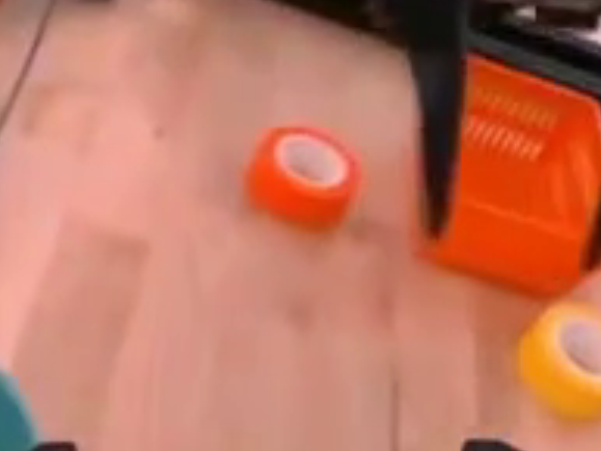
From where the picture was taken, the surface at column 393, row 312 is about 56.0cm away.
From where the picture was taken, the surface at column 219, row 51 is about 67.5cm away.
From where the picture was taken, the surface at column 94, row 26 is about 64.5cm away.
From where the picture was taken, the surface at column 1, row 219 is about 50.1cm away.
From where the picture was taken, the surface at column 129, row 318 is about 48.6cm away.
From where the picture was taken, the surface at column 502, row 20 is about 80.4cm away.
